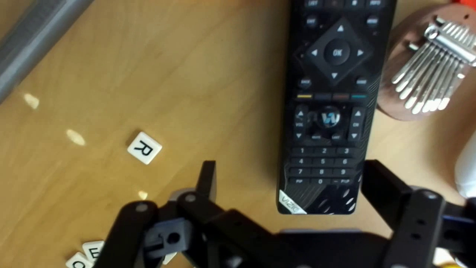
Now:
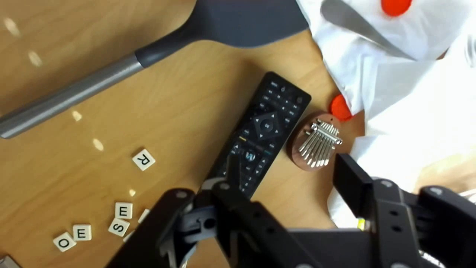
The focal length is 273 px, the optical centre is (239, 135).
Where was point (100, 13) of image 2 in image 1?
out of view
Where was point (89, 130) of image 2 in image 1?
[56, 119]
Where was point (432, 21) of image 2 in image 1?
out of view
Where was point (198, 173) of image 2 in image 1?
[231, 154]
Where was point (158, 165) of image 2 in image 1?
[168, 152]
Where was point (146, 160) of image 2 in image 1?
[148, 148]
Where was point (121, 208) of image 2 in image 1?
hidden
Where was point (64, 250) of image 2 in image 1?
out of view
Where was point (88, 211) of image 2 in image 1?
[95, 226]
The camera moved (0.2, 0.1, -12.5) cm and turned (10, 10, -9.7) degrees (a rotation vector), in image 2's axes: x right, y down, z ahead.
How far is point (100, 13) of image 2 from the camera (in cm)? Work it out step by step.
Same point in image 1: out of view, so can't triangulate
Depth ≈ 27.0 cm
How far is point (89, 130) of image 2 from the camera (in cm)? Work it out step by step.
Same point in image 1: (56, 119)
Lens distortion: small
Without the rotation = (56, 119) rotated by (-10, -10, 9.7) degrees = (-19, 128)
Parallax in x = -19 - 89 = -108 px
Pixels from centre = -19 - 239 = -258 px
Depth = (focal length × move right - pixels from centre × move ahead) / parallax = (273 × 0.2 - (-258) × (-12.5)) / (-108) = (54.6 - 3225) / (-108) = -3170.4 / (-108) = 29.4 cm
